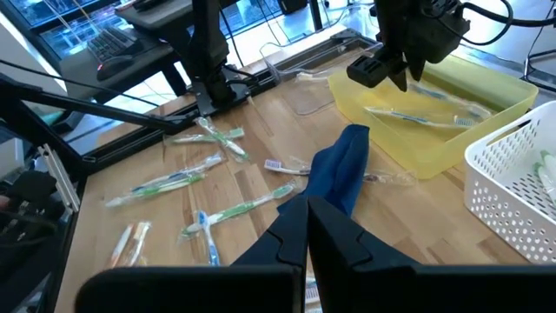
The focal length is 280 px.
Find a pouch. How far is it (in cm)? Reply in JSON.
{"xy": [341, 169], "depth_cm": 39.4}
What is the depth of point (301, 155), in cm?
49.1
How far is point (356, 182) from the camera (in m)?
0.388
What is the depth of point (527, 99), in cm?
35.2
